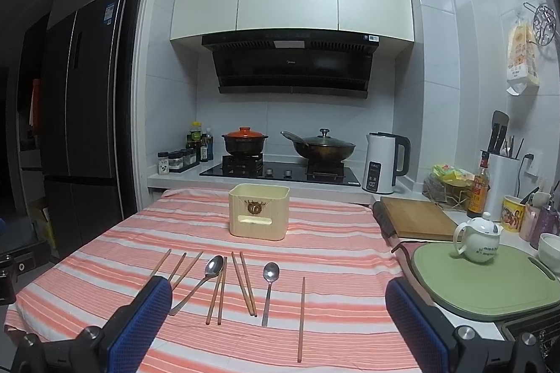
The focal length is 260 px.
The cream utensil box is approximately 164 millimetres in width.
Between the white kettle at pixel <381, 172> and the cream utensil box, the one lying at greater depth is the white kettle.
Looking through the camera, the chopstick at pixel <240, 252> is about 641 millimetres away.
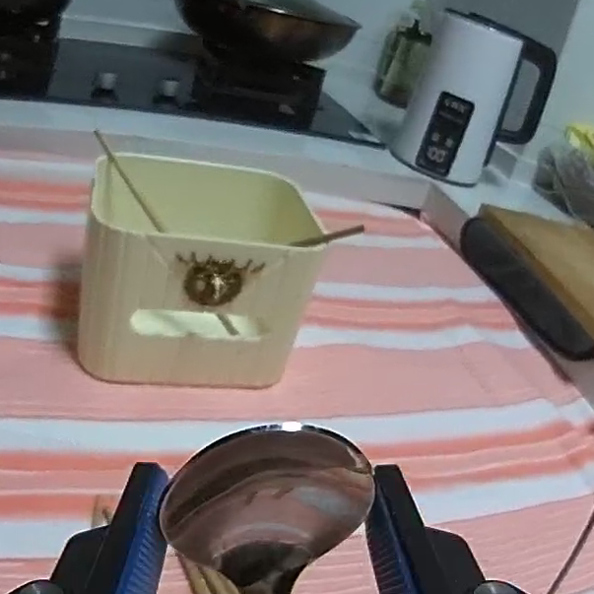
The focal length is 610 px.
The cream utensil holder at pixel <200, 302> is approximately 157 millimetres in width.
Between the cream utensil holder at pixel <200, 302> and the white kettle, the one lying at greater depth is the white kettle.
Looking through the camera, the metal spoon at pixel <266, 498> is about 106 millimetres away.
